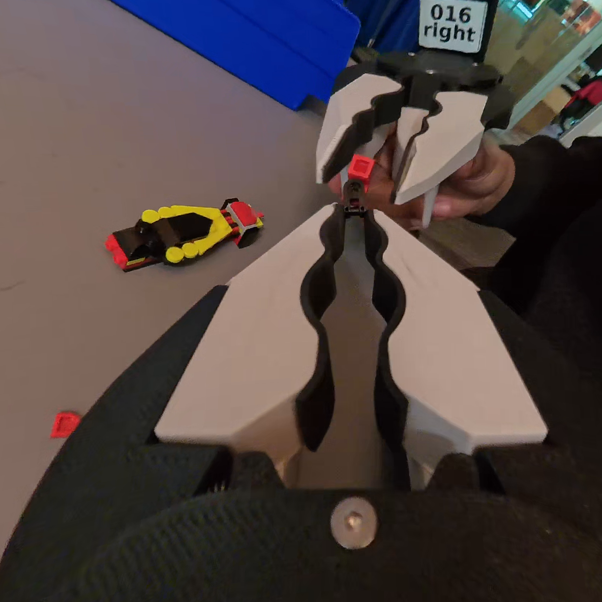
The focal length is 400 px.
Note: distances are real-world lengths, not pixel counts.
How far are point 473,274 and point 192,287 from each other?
0.229 meters

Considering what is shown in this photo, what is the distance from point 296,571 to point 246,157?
0.280 metres

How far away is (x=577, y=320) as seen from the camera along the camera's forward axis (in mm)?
223

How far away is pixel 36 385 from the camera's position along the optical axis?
16.7cm

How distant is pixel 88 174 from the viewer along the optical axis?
0.221 meters

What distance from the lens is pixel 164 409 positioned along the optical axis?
2.95 inches

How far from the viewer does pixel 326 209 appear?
0.411 ft

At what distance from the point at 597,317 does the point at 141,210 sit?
0.272 metres

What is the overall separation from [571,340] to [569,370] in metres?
0.189

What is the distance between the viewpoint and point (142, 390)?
3.11 inches

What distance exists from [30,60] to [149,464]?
0.271 m

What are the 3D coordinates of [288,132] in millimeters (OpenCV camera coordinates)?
(-9, -150, 336)

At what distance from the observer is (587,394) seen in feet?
0.218

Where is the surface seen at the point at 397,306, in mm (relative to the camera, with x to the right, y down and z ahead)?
(24, 1, 94)

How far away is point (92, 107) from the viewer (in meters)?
0.243

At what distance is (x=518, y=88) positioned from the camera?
11.734 feet

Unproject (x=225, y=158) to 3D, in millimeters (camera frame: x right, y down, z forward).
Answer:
(-51, -102, 279)

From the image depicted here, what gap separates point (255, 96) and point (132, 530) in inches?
13.77
